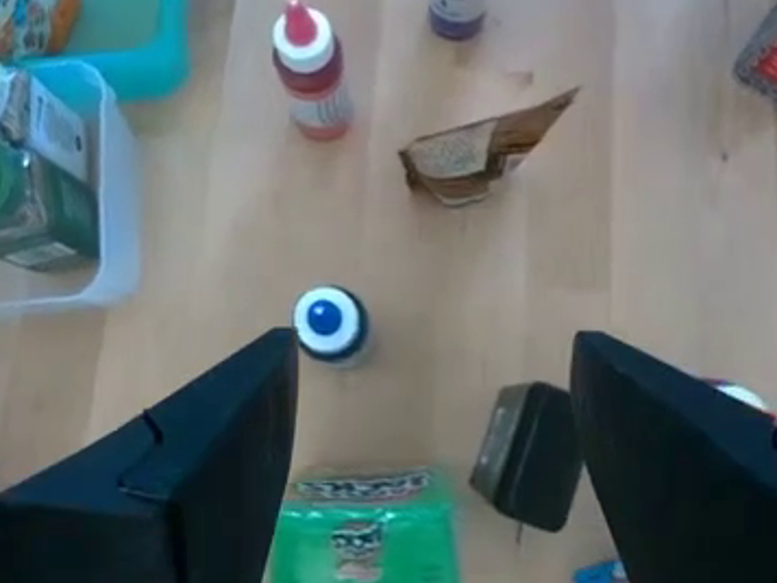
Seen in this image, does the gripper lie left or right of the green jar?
right
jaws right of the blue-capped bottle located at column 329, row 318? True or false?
true
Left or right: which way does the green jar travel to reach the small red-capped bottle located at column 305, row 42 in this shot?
right
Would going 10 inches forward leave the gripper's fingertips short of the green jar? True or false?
false
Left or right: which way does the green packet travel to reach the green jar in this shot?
left
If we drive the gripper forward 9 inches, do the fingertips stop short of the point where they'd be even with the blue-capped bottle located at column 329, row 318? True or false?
false
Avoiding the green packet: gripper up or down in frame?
up
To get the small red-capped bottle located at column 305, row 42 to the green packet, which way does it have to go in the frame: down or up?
down
